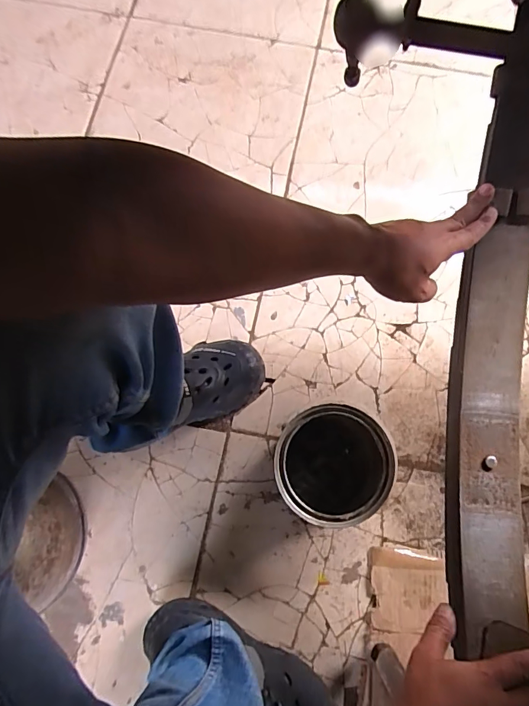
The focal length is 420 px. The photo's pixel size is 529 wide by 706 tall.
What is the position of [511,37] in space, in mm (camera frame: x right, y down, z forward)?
(229, -291, 384)

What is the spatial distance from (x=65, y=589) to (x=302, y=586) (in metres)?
0.35

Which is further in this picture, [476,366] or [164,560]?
[164,560]

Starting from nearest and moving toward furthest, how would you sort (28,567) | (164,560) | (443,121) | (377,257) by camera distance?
(377,257) < (28,567) < (164,560) < (443,121)

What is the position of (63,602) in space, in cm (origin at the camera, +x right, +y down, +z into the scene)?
(-29.1, 36.4, 61.9)

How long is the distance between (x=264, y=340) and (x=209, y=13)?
70.8cm

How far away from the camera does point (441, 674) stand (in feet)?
1.11

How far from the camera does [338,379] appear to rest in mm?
716

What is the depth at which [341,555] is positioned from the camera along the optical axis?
632 millimetres

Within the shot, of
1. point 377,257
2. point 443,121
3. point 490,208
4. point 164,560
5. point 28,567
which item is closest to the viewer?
point 377,257

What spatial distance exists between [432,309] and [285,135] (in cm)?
46.7

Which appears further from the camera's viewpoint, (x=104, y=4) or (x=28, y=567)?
(x=104, y=4)

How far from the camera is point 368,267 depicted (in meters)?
0.35

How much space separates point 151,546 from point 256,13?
1005mm

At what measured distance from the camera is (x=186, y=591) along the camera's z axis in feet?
2.04

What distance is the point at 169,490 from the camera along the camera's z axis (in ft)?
2.17

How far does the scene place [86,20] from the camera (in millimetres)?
861

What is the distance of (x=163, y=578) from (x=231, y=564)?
0.10 metres

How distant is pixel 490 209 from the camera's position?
41.1cm

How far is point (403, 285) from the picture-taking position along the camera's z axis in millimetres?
378

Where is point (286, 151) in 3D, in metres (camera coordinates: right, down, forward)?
(0.048, -0.419, 0.890)

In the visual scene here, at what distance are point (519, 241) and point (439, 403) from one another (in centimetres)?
33.5
